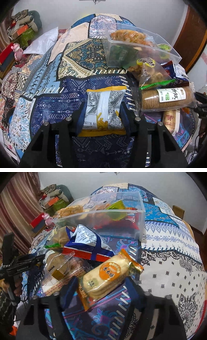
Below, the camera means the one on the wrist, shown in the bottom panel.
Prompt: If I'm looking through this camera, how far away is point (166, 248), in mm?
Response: Depth: 124 mm.

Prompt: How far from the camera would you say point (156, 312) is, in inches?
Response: Point (156, 312) sits about 2.8 in away.

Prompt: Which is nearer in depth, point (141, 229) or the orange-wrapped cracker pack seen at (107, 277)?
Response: The orange-wrapped cracker pack seen at (107, 277), I think.

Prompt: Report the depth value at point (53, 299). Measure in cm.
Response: Estimated at 5.9 cm.

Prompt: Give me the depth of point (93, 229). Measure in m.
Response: Roughly 0.187 m.

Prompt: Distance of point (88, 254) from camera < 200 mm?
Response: Yes.

